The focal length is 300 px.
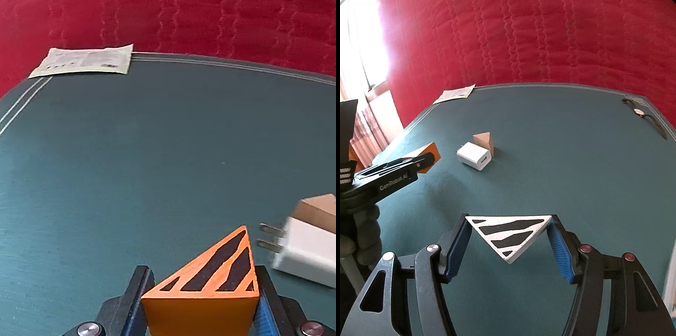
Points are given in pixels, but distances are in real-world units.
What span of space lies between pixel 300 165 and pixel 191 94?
15.8 cm

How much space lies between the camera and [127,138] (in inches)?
10.38

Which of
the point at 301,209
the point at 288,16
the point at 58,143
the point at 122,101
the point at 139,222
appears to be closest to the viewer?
the point at 301,209

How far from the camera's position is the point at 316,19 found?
1.395 feet

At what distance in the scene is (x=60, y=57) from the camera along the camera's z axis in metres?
0.431

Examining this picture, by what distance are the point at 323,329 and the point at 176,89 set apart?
322 mm

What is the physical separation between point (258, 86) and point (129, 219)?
286mm

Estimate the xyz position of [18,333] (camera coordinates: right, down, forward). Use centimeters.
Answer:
(-8.1, 8.2, 12.2)

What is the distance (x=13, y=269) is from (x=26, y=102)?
0.231 meters

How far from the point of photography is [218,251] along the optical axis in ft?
0.367

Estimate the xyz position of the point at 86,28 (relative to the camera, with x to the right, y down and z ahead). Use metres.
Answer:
(-0.149, -0.245, 0.466)

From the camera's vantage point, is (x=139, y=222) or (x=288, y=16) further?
(x=288, y=16)

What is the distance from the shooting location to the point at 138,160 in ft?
0.781

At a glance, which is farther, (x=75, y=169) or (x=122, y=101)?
(x=122, y=101)

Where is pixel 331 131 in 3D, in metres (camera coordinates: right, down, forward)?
(0.186, -0.046, 0.301)

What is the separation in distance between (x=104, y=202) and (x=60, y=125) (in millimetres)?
121

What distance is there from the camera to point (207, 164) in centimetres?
23.7

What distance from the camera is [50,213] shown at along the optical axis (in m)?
0.189

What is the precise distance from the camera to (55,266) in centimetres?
15.6

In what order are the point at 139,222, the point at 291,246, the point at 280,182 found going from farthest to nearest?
the point at 280,182 > the point at 139,222 > the point at 291,246

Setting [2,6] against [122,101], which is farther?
[2,6]

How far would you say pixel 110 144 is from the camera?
255 millimetres

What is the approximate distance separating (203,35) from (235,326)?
0.466 m
